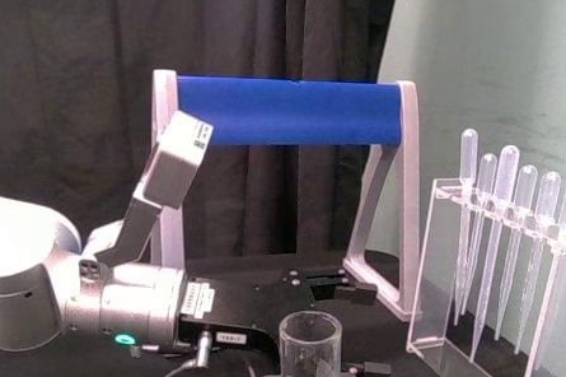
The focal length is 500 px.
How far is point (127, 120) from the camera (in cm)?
114.0
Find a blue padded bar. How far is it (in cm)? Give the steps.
Location: (249, 111)
Opposite edges: (289, 80), (289, 144)
Size in the image = 144 - 80 = 64 px
Actual size ≈ 6.7 cm
Distance = focal length · actual size / size in the image = 500 · 6.7 / 64 = 52.3 cm
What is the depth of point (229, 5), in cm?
105.9
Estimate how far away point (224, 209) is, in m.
1.150
